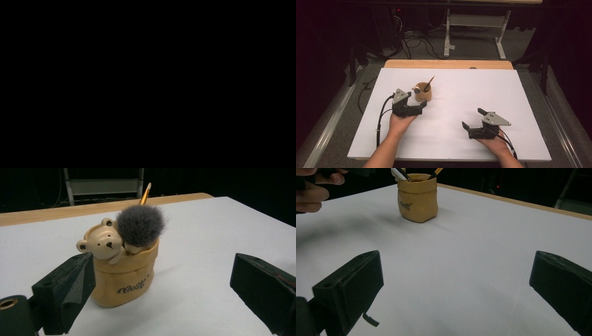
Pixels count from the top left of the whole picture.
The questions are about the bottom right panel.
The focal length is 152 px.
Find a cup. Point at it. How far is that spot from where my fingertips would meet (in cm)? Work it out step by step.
Where the fingertips would meet: at (455, 260), depth ≈ 11.2 cm
Cup: at (418, 197), depth ≈ 27.4 cm
Ahead = object depth - fingertip depth = 27.4 - 11.2 = 16.2 cm
Right of the fingertips ≈ -5.4 cm
Down from the fingertips ≈ -10.4 cm
Straight-line distance = √(ahead² + right² + down²) = √(16.2² + (-5.4)² + (-10.4)²) = 20.0 cm
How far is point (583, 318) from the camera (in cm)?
6.2
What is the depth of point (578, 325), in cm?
6.4
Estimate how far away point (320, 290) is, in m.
0.053
